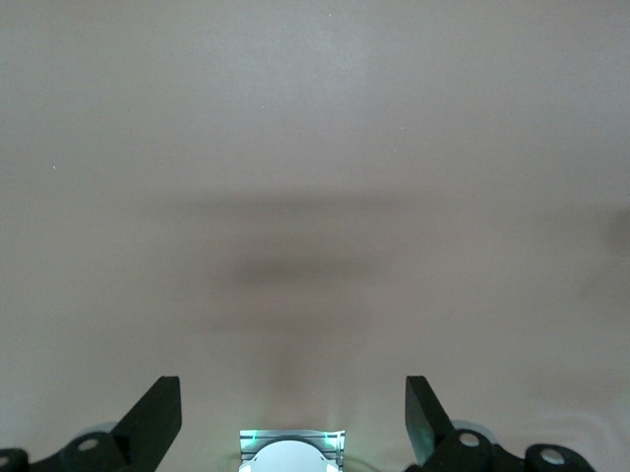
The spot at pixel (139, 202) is 0 cm above the table.
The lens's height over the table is 56 cm.
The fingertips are 42 cm off the table.
